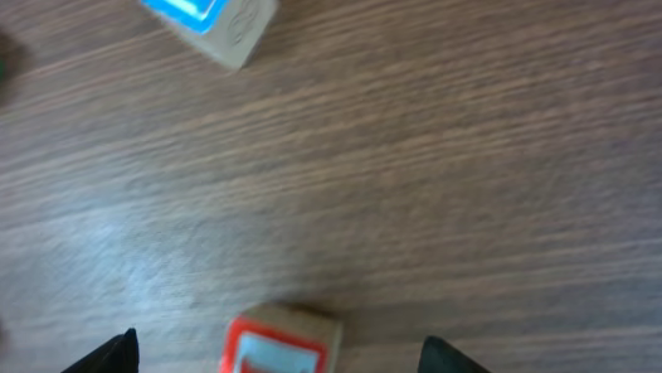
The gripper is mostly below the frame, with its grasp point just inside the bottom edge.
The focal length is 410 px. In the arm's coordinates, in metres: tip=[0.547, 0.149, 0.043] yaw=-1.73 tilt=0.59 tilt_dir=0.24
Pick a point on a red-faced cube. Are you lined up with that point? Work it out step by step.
Red-faced cube: at (283, 339)
Spot straight below the gripper: (295, 338)
Offset right in the picture ≈ -0.003 m
Offset up in the picture ≈ 0.000 m
Picture right, in the arm's axes = (cos(yaw), sin(yaw)) = (cos(-1.73), sin(-1.73)) = (-0.159, -0.987)
Picture up, in the arm's axes = (-sin(yaw), cos(yaw)) = (0.987, -0.159)
Move = offset right * picture right + offset up * picture up = -0.003 * (-0.159, -0.987) + 0.000 * (0.987, -0.159) = (0.000, 0.003) m
New position = tip + move = (0.547, 0.149) + (0.000, 0.003) = (0.547, 0.152) m
Length of the move = sqrt(0.000^2 + 0.003^2) = 0.003 m
Lined up (within 0.02 m)? 0.003 < 0.02, so yes
